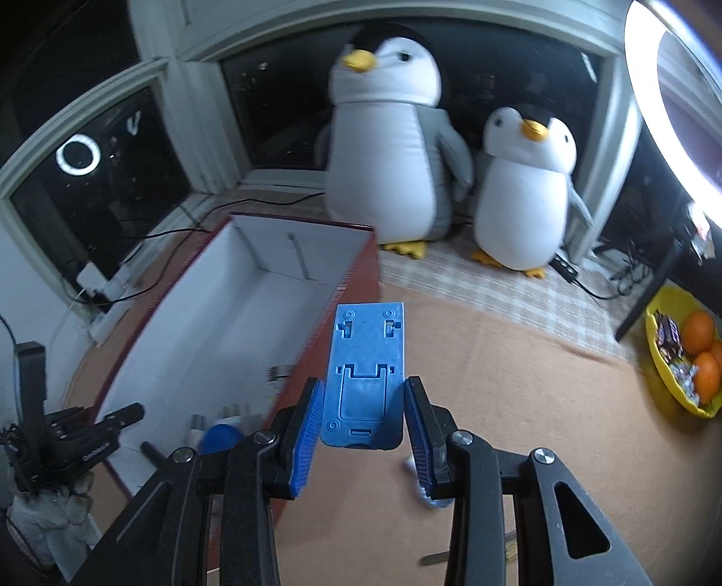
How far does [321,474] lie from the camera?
22.1 cm

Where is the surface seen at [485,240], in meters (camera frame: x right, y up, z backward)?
(0.154, 0.091, -0.317)

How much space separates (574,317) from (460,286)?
0.163m

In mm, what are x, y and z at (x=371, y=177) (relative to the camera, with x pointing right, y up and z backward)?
(10, 155, -292)

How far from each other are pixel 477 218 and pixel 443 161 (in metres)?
0.081

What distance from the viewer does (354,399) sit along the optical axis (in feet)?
0.382

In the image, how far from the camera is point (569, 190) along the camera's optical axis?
0.753ft

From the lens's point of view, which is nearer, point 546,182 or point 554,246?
point 546,182

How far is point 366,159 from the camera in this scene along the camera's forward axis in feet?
0.922

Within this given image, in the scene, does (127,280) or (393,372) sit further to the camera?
(127,280)

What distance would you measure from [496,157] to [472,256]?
140 millimetres

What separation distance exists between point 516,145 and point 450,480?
0.300m

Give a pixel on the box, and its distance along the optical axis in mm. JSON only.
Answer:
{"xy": [253, 289], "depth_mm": 355}

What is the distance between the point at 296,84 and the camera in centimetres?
34.8

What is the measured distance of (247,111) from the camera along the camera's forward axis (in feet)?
1.404

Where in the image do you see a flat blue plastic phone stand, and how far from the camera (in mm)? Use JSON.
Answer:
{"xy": [367, 377], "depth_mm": 121}

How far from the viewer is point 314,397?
0.104m

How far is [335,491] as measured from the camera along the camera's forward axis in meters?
0.211

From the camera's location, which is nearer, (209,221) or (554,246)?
(554,246)
